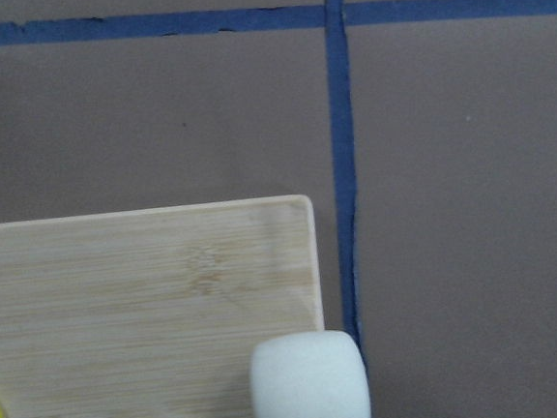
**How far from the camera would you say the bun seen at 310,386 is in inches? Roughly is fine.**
5 inches.

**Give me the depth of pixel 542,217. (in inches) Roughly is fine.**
8 inches.

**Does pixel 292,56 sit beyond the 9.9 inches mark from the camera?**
No.

